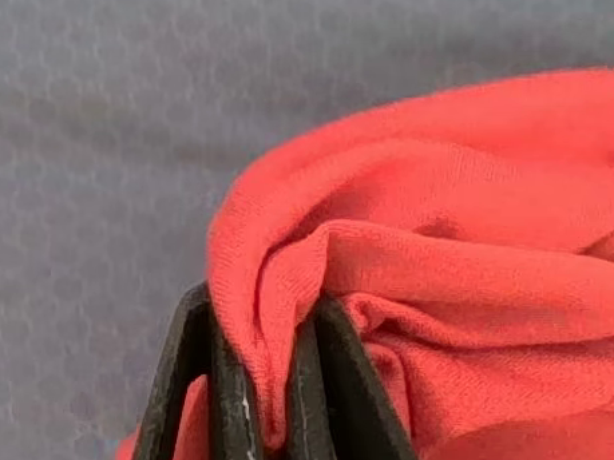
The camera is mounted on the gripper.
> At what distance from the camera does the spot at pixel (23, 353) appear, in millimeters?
About 198 millimeters.
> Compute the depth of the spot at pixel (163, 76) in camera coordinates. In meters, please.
About 0.218 meters.
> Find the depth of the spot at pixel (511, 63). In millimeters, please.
About 220 millimeters.
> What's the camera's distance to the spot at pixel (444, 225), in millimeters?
About 164 millimeters.
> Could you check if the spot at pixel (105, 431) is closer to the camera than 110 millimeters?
No.
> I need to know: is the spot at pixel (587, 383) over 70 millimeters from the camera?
Yes.
